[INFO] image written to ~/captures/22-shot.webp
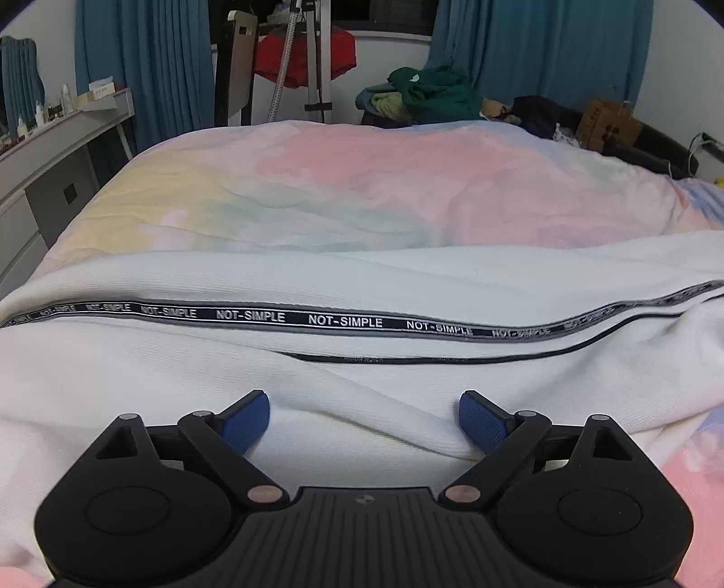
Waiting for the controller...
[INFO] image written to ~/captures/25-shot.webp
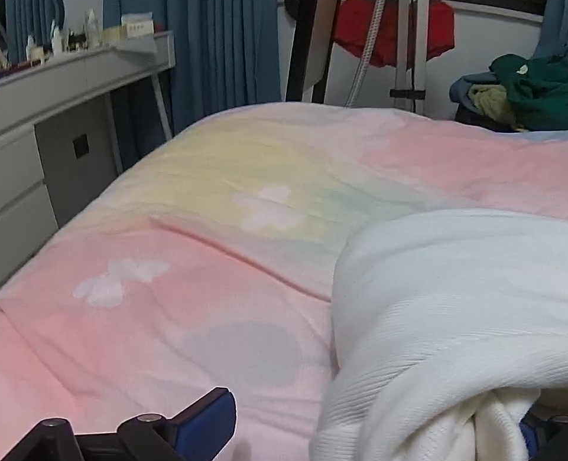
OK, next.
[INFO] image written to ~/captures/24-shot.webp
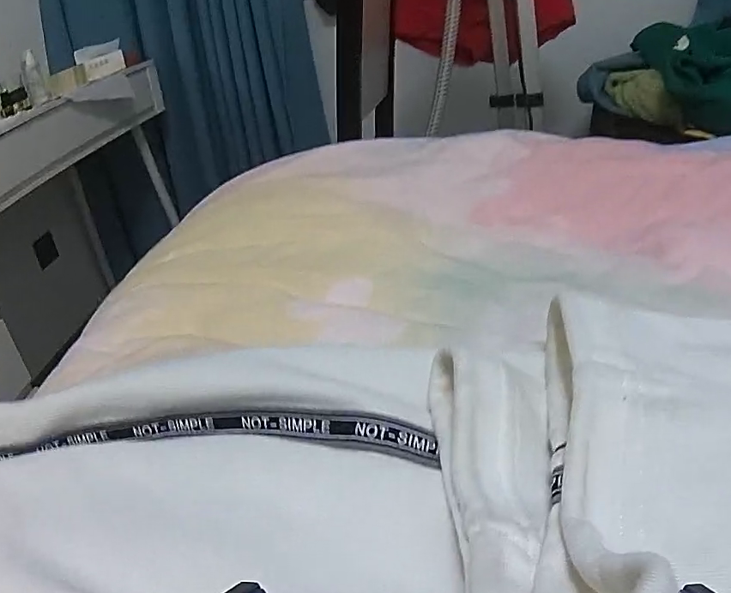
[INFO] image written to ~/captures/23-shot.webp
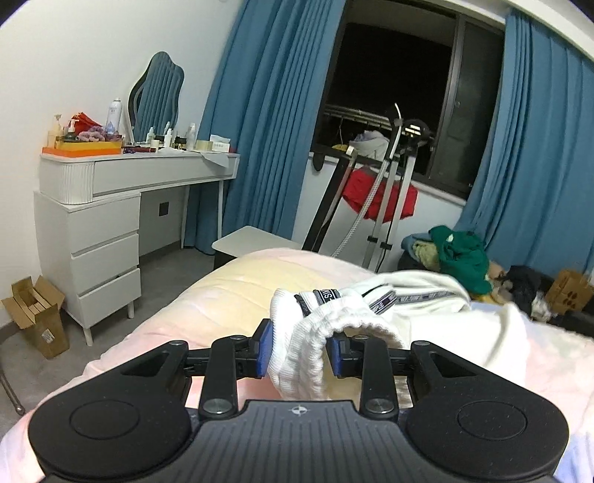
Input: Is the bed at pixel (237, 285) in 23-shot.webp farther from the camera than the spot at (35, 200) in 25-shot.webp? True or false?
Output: false
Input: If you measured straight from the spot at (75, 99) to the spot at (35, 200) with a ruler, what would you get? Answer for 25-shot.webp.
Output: 34.2 cm
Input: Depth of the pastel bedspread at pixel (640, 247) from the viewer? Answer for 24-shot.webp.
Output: 43.5 cm
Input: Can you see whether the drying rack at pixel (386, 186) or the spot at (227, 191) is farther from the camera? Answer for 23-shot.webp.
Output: the spot at (227, 191)
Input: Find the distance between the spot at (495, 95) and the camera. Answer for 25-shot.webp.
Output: 132.2 cm
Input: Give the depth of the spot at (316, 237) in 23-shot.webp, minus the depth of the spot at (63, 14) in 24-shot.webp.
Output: -65.9 cm
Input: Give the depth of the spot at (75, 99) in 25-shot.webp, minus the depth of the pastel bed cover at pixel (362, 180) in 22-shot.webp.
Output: 87.0 cm
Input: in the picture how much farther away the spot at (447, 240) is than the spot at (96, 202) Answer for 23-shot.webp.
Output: 53.8 cm
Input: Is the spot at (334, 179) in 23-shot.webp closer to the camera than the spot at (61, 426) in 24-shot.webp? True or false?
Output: false
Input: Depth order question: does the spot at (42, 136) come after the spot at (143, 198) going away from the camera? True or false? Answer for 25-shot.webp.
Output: true
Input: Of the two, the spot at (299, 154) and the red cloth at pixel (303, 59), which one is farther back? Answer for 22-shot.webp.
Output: the red cloth at pixel (303, 59)
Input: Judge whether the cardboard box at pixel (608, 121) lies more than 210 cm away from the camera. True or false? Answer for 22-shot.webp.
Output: false
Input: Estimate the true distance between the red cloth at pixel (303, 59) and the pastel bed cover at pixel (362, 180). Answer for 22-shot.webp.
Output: 98.2 cm
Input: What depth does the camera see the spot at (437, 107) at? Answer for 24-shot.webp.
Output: 118.4 cm
